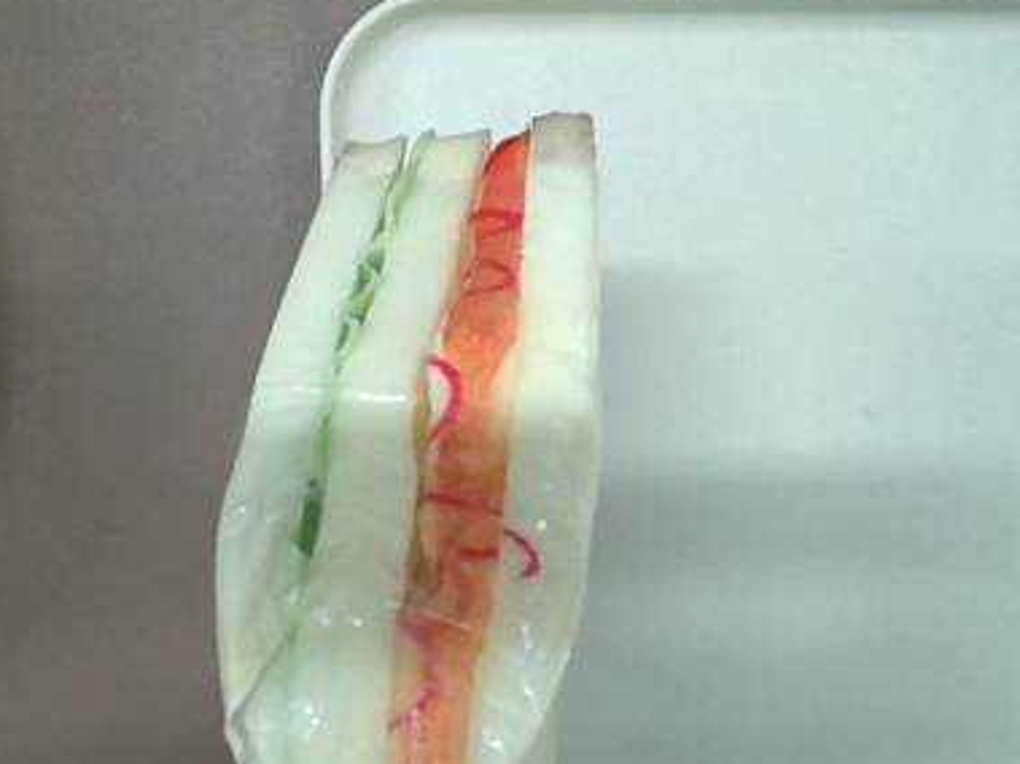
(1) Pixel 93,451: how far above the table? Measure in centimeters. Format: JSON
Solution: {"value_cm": 0.0}
